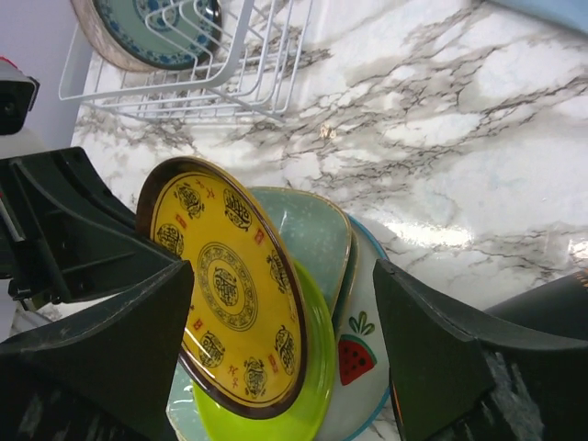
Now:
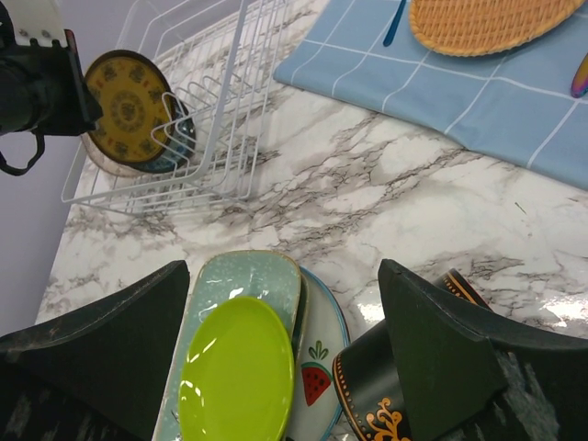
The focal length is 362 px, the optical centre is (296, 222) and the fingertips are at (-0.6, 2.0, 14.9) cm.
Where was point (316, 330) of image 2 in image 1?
[360, 298]
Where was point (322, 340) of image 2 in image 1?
[367, 311]
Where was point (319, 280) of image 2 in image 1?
[369, 233]
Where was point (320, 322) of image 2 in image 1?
[366, 289]
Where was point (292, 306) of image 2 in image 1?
[336, 270]
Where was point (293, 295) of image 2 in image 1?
[338, 255]
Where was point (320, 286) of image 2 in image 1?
[369, 240]
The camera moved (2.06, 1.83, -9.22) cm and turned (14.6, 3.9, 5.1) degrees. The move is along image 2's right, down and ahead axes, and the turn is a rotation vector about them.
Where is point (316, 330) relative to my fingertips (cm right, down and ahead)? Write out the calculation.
In image 1: (360, 298)
Lens distortion: small
Without the rotation = (360, 298) rotated by (-14.6, -3.9, -5.1) degrees = (351, 395)
Shift in y = 395 − 330 = 65 px
Pixels from centre = 395 − 222 = 173 px
Depth = (focal length × move down − pixels from centre × move ahead) / shift = (362 × 1.83 − 173 × (-9.22)) / 65 = (662.46 − (-1595.06)) / 65 = 2257.52 / 65 = 34.7 cm
Right of the camera = (x − centre x) × depth / focal length = (316 − 296) × 34.7 / 362 = 1.9 cm
Down from the camera = (y − centre y) × depth / focal length = (330 − 222) × 34.7 / 362 = 10.4 cm
From the fingertips = (right, down, depth) − fingertips = (1.9, 10.4, 34.7) − (-0.6, 2.0, 14.9) = (2.5, 8.4, 19.8) cm
Between the fingers? no
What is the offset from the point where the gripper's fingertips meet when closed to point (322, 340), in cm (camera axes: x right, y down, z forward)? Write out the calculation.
In image 1: (367, 311)
Lens distortion: small
Without the rotation = (367, 311) rotated by (-14.6, -3.9, -5.1) degrees = (360, 409)
Shift in y = 409 − 340 = 69 px
Pixels from centre = 409 − 222 = 187 px
Depth = (focal length × move down − pixels from centre × move ahead) / shift = (362 × 1.83 − 187 × (-9.22)) / 69 = (662.46 − (-1724.14)) / 69 = 2386.6 / 69 = 34.6 cm
Right of the camera = (x − centre x) × depth / focal length = (322 − 296) × 34.6 / 362 = 2.5 cm
Down from the camera = (y − centre y) × depth / focal length = (340 − 222) × 34.6 / 362 = 11.3 cm
From the fingertips = (right, down, depth) − fingertips = (2.5, 11.3, 34.6) − (-0.6, 2.0, 14.9) = (3.1, 9.3, 19.7) cm
Between the fingers? no
